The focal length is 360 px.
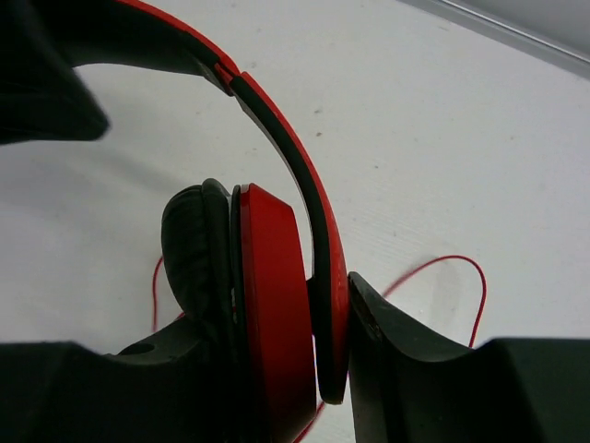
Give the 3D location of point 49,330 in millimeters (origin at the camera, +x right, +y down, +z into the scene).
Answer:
(-218, 93, 318)

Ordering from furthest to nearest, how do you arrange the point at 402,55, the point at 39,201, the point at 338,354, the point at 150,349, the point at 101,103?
the point at 402,55, the point at 101,103, the point at 39,201, the point at 338,354, the point at 150,349

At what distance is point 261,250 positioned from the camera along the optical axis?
0.312 ft

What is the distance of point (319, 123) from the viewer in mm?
383

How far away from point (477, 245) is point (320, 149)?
189mm

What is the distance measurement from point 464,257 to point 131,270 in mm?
324

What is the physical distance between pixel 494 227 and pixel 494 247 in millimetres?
22

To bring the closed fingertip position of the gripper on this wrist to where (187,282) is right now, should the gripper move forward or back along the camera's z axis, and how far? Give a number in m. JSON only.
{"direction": "back", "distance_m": 0.051}

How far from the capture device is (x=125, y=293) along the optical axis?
330mm

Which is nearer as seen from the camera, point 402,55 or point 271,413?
point 271,413

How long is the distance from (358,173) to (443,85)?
0.499ft

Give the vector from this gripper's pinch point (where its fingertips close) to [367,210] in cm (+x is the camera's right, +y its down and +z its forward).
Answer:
(7.5, -3.9, 21.6)

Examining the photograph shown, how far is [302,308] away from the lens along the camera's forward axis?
9.5 cm

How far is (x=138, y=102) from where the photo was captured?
1.225ft

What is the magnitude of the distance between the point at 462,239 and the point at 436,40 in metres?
0.241

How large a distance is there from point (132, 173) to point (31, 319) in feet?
0.517

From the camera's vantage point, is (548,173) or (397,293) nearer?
(397,293)

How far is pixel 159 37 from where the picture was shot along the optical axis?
0.401ft

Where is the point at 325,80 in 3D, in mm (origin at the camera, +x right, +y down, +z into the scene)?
(34, -161, 396)

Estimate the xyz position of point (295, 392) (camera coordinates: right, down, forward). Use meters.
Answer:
(0.000, 0.041, 0.089)

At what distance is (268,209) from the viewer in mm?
104

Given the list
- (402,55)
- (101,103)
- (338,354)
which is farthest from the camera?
(402,55)

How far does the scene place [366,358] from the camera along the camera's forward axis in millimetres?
87

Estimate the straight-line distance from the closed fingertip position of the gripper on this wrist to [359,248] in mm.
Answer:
217

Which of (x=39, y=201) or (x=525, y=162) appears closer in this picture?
(x=39, y=201)

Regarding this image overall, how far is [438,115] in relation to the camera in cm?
39.6

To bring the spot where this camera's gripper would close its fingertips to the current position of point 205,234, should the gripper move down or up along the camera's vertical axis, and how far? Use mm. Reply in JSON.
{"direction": "up", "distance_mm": 21}
